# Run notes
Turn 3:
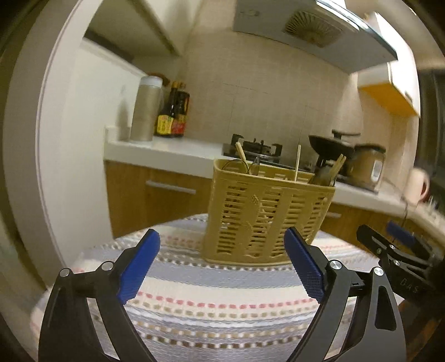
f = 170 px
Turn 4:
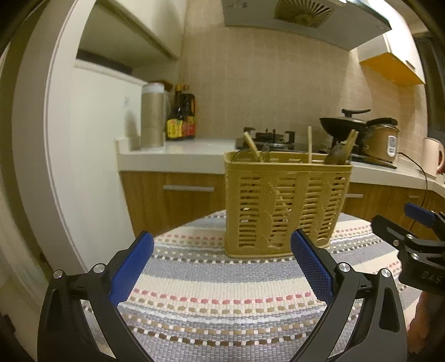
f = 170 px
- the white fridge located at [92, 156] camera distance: 0.328m
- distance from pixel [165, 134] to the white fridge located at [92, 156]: 0.456m
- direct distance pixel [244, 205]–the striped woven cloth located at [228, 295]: 0.115m
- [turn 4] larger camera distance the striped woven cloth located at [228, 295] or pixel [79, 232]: Pixel [79, 232]
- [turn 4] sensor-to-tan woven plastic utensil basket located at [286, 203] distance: 0.204m
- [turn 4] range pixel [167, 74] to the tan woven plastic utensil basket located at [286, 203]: 1.016m
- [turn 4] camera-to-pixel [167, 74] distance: 0.836m
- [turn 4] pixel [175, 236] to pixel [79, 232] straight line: 0.247m
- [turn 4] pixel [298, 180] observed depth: 0.192m
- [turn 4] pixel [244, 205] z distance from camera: 0.209m
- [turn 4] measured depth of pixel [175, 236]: 0.288m
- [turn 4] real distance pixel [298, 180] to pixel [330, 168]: 0.051m
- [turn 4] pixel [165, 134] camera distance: 0.750m
